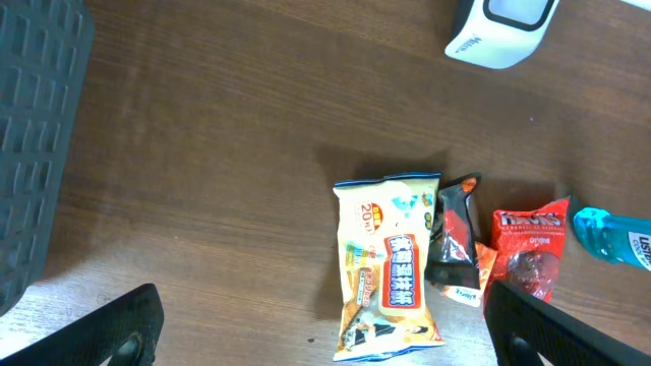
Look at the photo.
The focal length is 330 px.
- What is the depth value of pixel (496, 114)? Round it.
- 42 centimeters
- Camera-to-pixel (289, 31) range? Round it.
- 38 centimeters
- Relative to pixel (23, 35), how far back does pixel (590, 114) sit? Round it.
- 19 centimeters
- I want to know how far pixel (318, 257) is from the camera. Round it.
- 40 centimeters
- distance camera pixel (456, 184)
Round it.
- 39 centimeters
